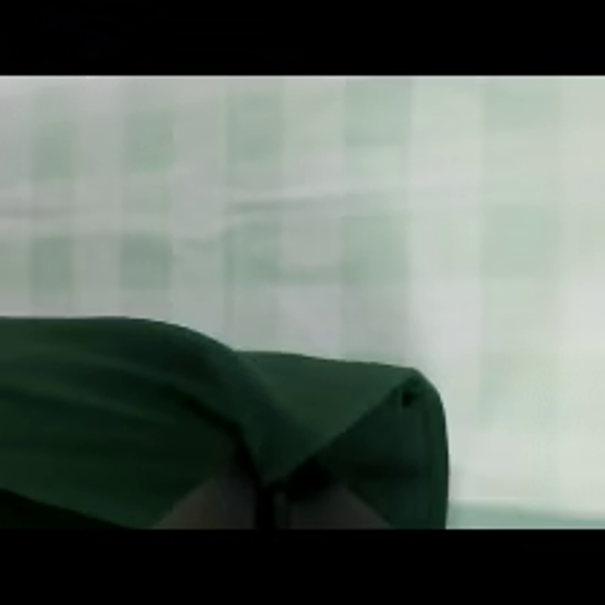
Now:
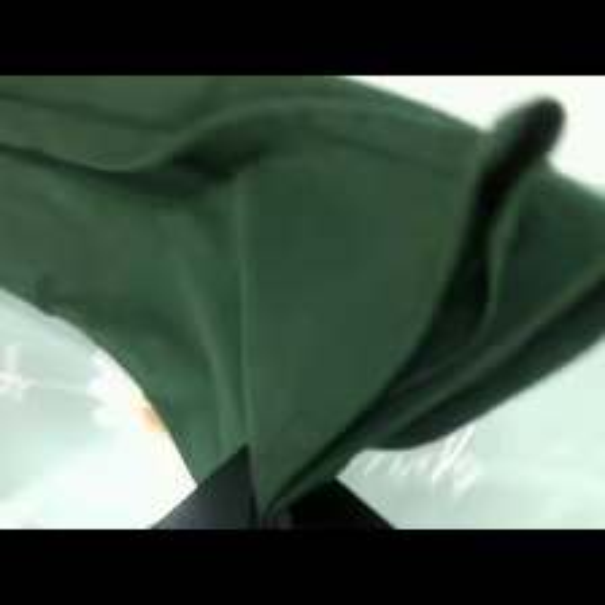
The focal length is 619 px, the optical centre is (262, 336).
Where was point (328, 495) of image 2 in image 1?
on the gripper
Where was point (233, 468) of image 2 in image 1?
on the gripper
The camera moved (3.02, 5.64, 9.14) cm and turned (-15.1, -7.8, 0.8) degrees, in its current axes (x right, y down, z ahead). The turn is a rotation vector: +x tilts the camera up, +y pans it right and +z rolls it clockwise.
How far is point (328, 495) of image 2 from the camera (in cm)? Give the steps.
In image 1: it moves with the camera, so can't triangulate
Depth ~ 14.7 cm
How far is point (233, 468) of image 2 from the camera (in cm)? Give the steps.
In image 1: it moves with the camera, so can't triangulate
Depth ~ 16.7 cm
